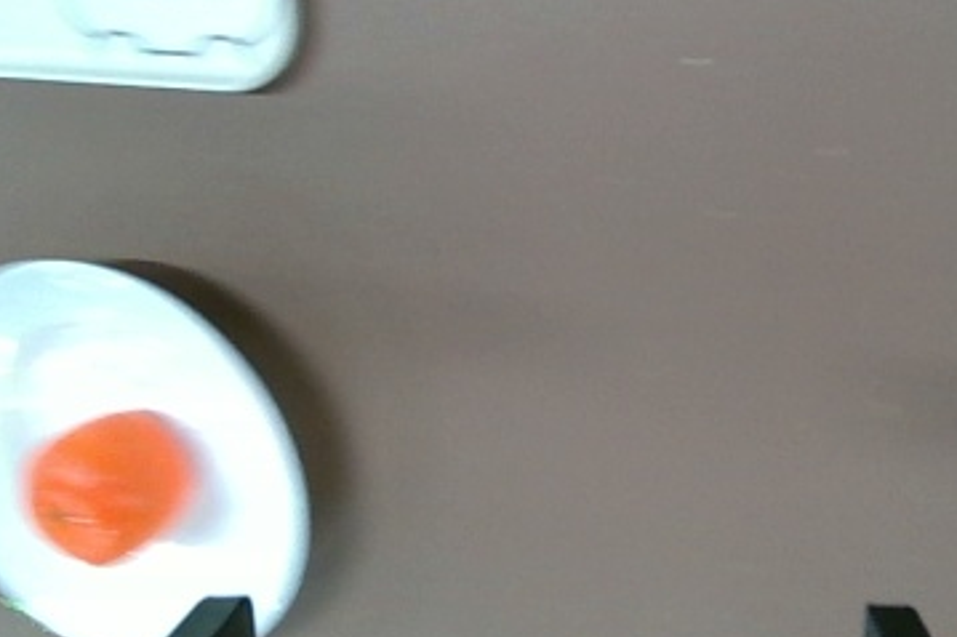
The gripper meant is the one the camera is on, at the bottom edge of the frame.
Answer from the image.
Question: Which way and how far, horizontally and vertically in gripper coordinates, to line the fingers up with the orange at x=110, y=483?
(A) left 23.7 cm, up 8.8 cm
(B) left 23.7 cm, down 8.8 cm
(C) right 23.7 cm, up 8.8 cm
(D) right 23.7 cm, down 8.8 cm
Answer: (B)

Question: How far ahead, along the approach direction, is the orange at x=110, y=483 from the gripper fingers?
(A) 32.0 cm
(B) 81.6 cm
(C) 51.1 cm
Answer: (A)

